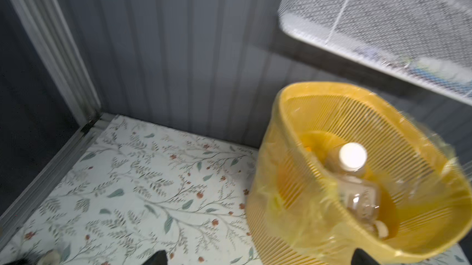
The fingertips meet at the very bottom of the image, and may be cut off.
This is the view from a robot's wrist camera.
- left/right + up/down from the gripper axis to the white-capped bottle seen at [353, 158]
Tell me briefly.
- Go 5.8 inches to the right and 1.7 inches down.
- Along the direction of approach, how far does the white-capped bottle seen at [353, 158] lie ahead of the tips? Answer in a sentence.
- The along-axis distance from the fingertips to the white-capped bottle seen at [353, 158] works out to 7.4 inches.
